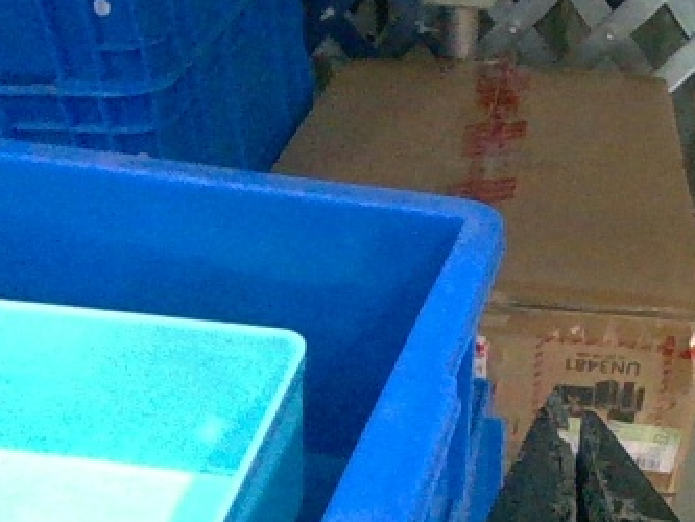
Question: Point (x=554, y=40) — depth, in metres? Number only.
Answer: 0.954

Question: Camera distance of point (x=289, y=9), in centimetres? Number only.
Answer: 84.9

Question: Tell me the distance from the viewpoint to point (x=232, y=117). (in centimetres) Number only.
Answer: 70.9

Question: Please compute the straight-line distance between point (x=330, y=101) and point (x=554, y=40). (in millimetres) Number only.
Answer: 281

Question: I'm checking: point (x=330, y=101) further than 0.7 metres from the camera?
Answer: yes

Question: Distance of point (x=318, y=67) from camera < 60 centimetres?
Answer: no

